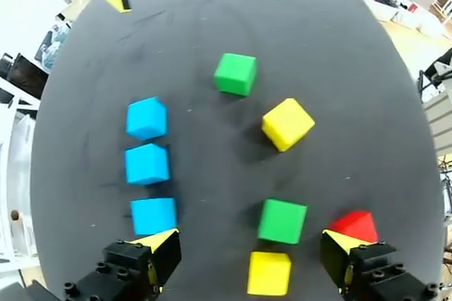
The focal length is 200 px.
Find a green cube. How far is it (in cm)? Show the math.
Position in the image: (282, 219)
Edge pixels: (260, 217), (302, 226)
Span in pixels = √((302 − 260)² + (226 − 217)²) = 43 px
Real span ≈ 3.3 cm
Depth = focal length × real span / span in pixels = 200 × 3.3 / 43 = 15.3 cm
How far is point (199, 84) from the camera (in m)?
0.196
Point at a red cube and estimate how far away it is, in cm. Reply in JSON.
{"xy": [355, 223], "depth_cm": 13.7}
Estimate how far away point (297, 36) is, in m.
0.205
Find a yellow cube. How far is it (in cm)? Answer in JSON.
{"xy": [269, 272], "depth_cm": 13.4}
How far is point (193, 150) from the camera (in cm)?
18.4
